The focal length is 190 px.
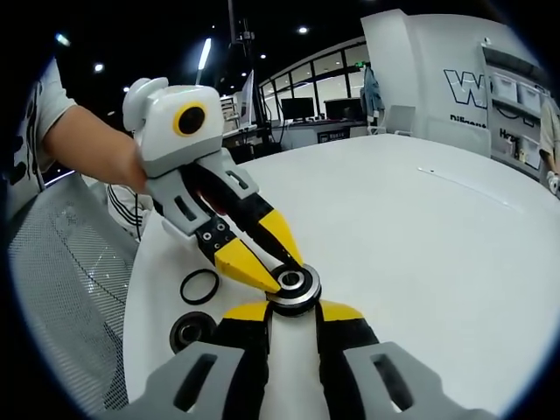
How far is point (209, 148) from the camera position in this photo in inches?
5.78

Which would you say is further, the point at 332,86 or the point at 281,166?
the point at 332,86

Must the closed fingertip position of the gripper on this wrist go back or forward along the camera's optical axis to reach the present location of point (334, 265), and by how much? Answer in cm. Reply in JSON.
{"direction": "forward", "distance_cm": 3.4}

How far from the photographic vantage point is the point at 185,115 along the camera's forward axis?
0.104 meters

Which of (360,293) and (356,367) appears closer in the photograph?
(356,367)

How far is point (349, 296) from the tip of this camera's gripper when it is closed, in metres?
0.044

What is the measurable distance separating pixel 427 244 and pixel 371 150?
1.495 ft

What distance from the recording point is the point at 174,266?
0.616 feet

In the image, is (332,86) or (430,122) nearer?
(430,122)

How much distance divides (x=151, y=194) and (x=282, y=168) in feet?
1.226

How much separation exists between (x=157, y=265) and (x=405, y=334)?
27.1 cm

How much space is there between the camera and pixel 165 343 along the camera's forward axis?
0.100 metres

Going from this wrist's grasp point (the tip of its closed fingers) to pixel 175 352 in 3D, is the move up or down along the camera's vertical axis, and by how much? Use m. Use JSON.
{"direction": "down", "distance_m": 0.029}

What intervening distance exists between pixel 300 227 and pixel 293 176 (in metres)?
0.199

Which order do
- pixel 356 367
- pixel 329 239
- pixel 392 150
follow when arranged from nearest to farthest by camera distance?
pixel 356 367 < pixel 329 239 < pixel 392 150

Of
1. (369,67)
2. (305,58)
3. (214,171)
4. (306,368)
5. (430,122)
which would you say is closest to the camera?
(306,368)

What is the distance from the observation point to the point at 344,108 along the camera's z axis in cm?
227.3

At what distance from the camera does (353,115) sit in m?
2.186

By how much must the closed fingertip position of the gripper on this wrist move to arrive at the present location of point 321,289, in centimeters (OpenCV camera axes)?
(2.2, -0.6, 0.5)

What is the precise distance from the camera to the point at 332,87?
10.385 feet

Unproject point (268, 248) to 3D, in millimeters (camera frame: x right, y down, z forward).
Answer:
(-15, 26, 144)

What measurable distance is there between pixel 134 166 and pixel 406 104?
257.1cm

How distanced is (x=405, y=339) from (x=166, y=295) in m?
0.212

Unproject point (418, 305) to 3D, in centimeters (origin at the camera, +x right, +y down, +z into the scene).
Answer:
(9.9, 6.8, 10.2)

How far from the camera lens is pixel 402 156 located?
1.470ft

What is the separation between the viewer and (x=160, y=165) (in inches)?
4.49

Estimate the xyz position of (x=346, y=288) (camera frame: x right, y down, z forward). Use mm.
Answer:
(47, 58, 135)
